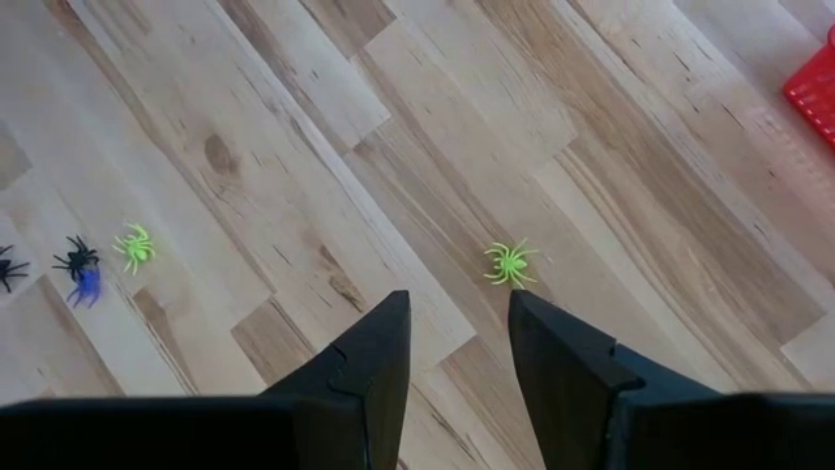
Prompt: Give the two-axis move, ignoring depth, that centers the gripper on the red basket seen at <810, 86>. Answer in centimetres.
Response: 20.4 to the right / 5.1 up

Prompt: lateral delta fingertips to the small yellow-green plastic spider seen at <512, 263>
Answer in centimetres.
Response: 4.4 to the right

Prompt: How much more must the gripper move forward for its fingers to be level with the purple spider seen at <88, 286> in centimetres? Just the number.
Response: 17.2

Prompt: Is the small black spider seen at <82, 256> sitting left or right of the fingertips?
Response: left

Prompt: Need the left-right offset of the purple spider seen at <88, 286> wrt the fingertips. Answer in centimetres.
Response: 25.1 to the left

